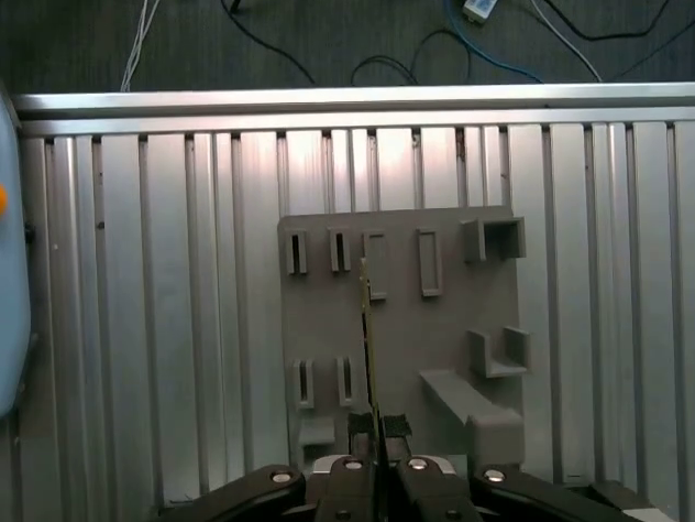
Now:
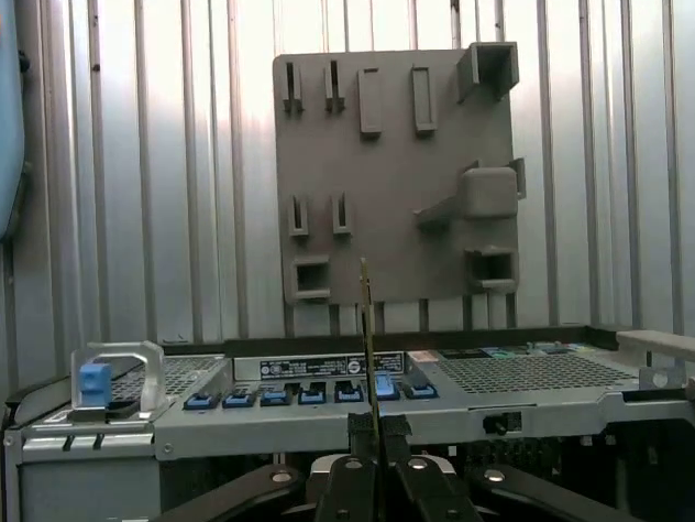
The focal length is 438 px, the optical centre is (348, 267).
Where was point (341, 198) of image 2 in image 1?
[346, 365]
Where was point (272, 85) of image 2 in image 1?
[277, 246]
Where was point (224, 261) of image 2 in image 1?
[230, 421]
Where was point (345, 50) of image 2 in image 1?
[351, 209]
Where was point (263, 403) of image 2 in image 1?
out of view
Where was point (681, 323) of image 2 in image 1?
[686, 478]
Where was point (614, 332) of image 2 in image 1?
[617, 509]
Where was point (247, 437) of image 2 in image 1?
out of view
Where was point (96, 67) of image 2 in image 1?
[100, 225]
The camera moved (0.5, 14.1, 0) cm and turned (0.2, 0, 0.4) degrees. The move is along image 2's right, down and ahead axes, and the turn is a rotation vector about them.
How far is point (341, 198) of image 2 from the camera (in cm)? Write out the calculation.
Match in image 1: (346, 365)
Lens distortion: small
Without the rotation = (346, 365) rotated by (-0.2, 0, -0.4) degrees = (347, 367)
Shift in y = 367 - 198 = 169 px
Pixels from centre = 367 - 267 = 100 px
Depth = (focal length · move down - pixels from centre · move ahead) / shift = (438 · 14.1 - 100 · 0) / 169 = (6175.8 - 0) / 169 = 6175.8 / 169 = 36.5 cm
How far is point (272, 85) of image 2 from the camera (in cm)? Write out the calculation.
Match in image 1: (277, 246)
Lens distortion: small
Without the rotation = (277, 246) rotated by (-0.2, 0, -0.4) degrees = (277, 248)
Shift in y = 248 - 85 = 163 px
Pixels from centre = 248 - 267 = -19 px
Depth = (focal length · move down - pixels from centre · move ahead) / shift = (438 · 14.1 - (-19) · 0) / 163 = (6175.8 - 0) / 163 = 6175.8 / 163 = 37.9 cm
